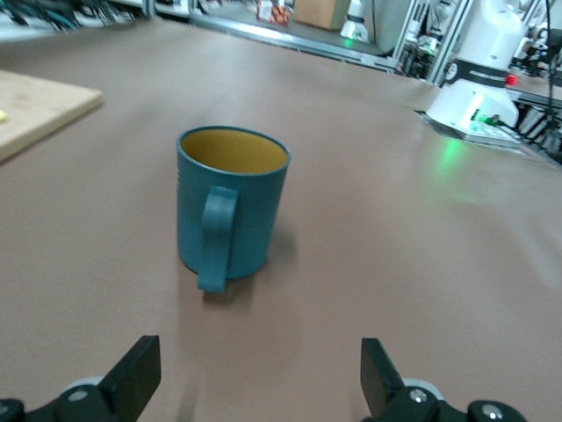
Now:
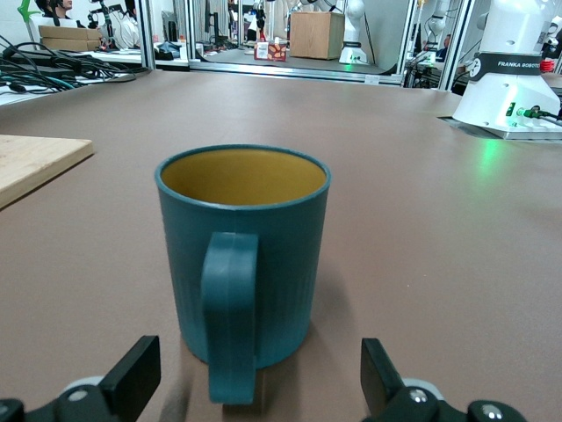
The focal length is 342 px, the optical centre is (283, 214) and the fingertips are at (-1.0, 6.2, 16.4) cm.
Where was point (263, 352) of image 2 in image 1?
[232, 268]
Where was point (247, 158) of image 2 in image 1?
[237, 137]
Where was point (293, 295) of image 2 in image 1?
[256, 233]
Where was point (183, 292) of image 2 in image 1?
[185, 221]
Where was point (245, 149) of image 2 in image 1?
[236, 131]
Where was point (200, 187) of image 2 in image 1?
[204, 154]
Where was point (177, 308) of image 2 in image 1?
[178, 232]
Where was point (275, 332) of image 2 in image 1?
[241, 256]
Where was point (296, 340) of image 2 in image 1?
[255, 265]
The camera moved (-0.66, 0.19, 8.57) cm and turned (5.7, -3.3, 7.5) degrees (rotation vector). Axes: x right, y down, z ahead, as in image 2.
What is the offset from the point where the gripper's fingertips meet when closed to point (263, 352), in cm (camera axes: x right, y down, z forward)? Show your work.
In image 1: (232, 268)
Lens distortion: small
Without the rotation = (232, 268) rotated by (-5.7, 3.3, -7.5) degrees = (261, 308)
Parallax in y = 308 - 352 = -44 px
Pixels from centre = 308 - 214 = 94 px
Depth = (focal length * move down - pixels from centre * move ahead) / parallax = (342 * 0.19 - 94 * 8.57) / (-44) = (64.98 - 805.58) / (-44) = -740.6 / (-44) = 16.8 cm
Right of the camera = (x - centre x) * depth / focal length = (263 - 283) * 16.8 / 342 = -1.0 cm
Down from the camera = (y - centre y) * depth / focal length = (352 - 214) * 16.8 / 342 = 6.8 cm
Offset = (right, down, depth) - fingertips = (-1.0, 6.8, 16.8) - (-1.0, 6.2, 16.4) = (0.0, 0.6, 0.4) cm
Would closing now pinch that exact spot? yes
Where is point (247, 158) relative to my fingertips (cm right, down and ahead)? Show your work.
In image 1: (237, 137)
Lens distortion: small
Without the rotation = (237, 137) rotated by (-5.7, 3.3, -7.5) degrees = (250, 178)
Parallax in y = 178 - 158 = 20 px
Pixels from centre = 178 - 214 = -36 px
Depth = (focal length * move down - pixels from centre * move ahead) / parallax = (342 * 0.19 - (-36) * 8.57) / 20 = (64.98 - (-308.52)) / 20 = 373.5 / 20 = 18.7 cm
Right of the camera = (x - centre x) * depth / focal length = (247 - 283) * 18.7 / 342 = -2.0 cm
Down from the camera = (y - centre y) * depth / focal length = (158 - 214) * 18.7 / 342 = -3.1 cm
Offset = (right, down, depth) - fingertips = (-2.0, -3.1, 18.7) - (-1.0, 6.2, 16.4) = (-1.0, -9.3, 2.3) cm
Would closing now pinch that exact spot? no
